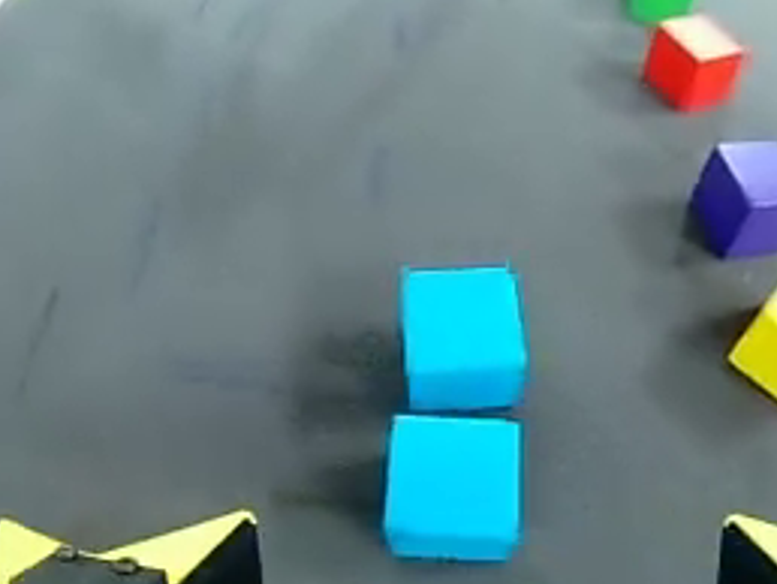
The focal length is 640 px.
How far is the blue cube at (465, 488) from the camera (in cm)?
15.0
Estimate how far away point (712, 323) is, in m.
0.208
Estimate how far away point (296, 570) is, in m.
0.156
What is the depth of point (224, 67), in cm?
26.8
